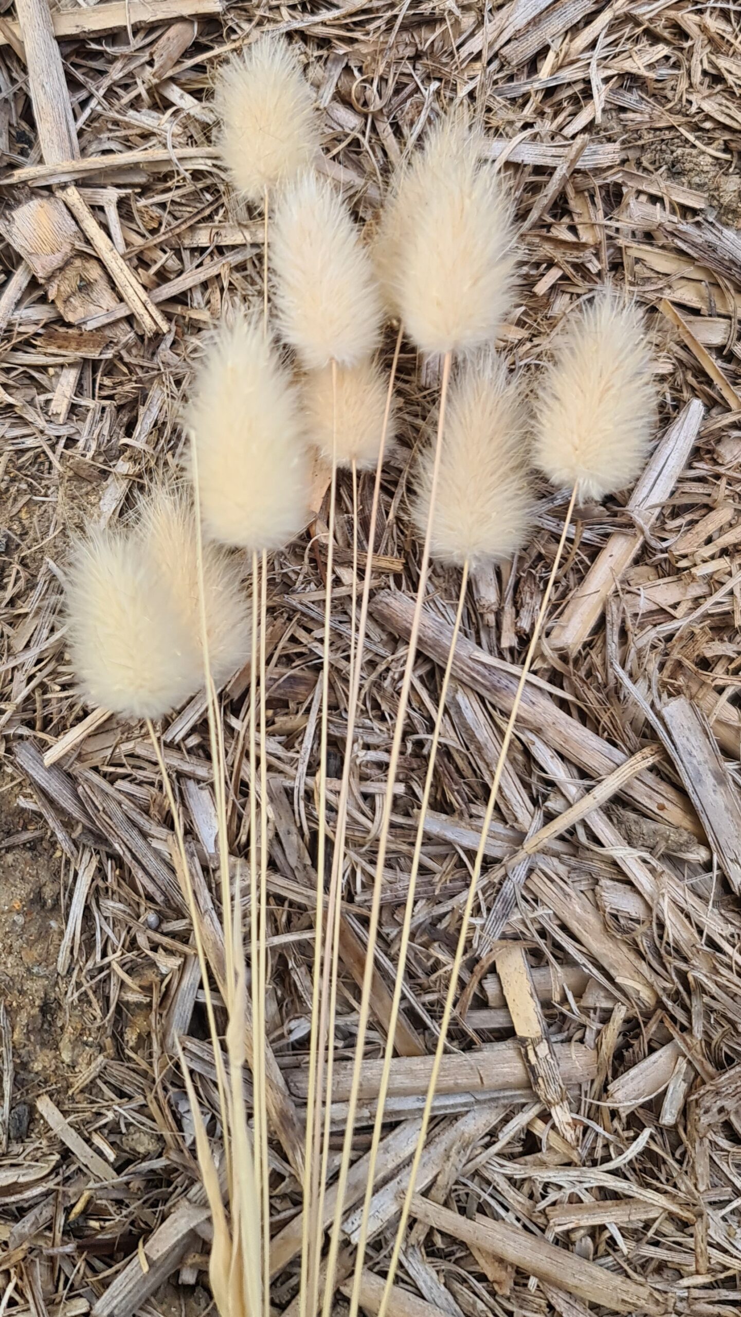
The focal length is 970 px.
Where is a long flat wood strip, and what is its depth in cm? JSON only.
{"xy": [455, 1072], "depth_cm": 17.4}
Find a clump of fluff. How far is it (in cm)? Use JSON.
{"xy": [448, 243], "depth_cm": 16.8}
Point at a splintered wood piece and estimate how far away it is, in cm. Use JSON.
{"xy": [535, 709], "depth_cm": 18.7}
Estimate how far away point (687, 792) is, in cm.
18.6
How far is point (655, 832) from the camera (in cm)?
18.7
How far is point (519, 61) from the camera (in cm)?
19.2
